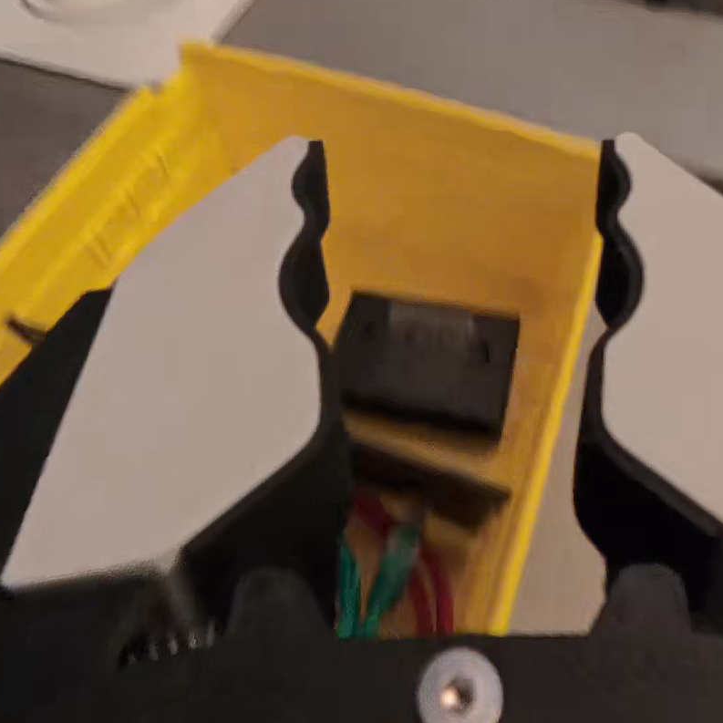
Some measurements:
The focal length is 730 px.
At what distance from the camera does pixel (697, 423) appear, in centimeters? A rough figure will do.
7 cm
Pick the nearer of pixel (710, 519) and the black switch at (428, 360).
pixel (710, 519)
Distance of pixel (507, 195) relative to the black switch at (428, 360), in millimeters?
84 mm
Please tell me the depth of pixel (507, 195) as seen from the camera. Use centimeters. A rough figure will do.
33 cm
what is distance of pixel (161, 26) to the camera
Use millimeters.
491 mm
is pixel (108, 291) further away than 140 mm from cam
no
